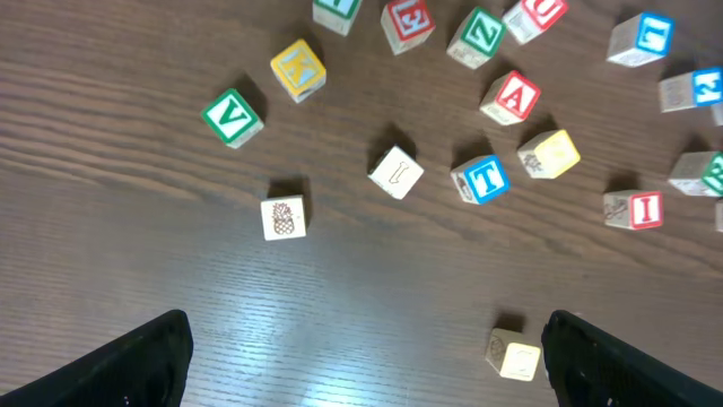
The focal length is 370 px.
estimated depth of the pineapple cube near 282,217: 27.2 cm.
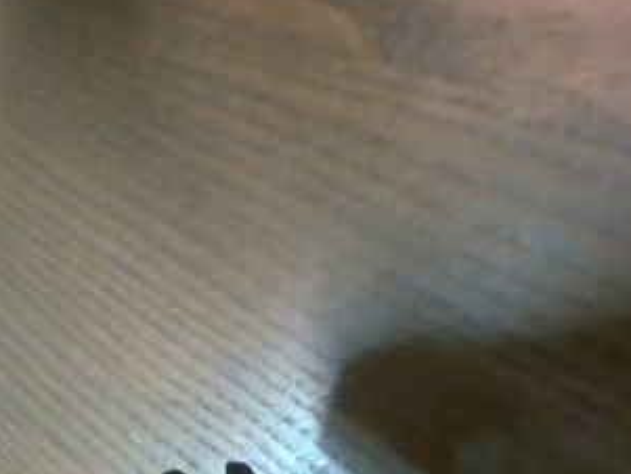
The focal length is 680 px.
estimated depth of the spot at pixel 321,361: 11.5 cm.
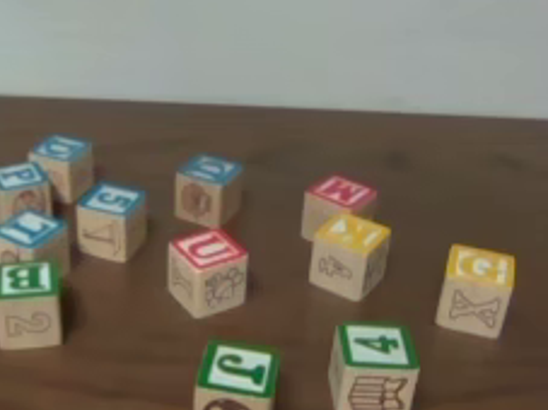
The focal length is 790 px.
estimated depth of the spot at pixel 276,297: 41.2 cm.
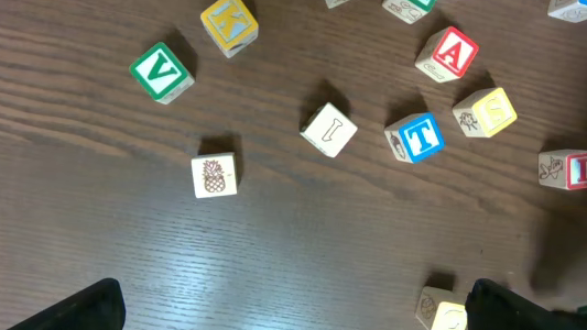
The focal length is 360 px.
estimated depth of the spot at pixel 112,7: 27.0 cm.
